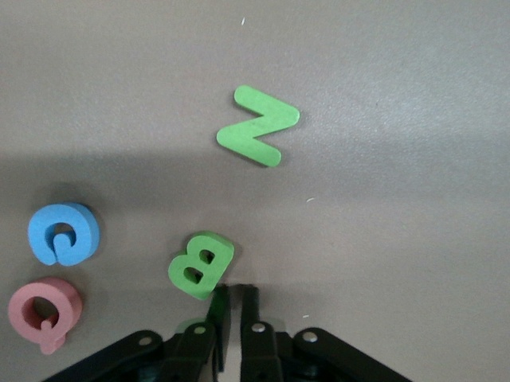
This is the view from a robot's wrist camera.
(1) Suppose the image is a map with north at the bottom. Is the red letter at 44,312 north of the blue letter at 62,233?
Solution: Yes.
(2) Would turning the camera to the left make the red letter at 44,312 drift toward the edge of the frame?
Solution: No.
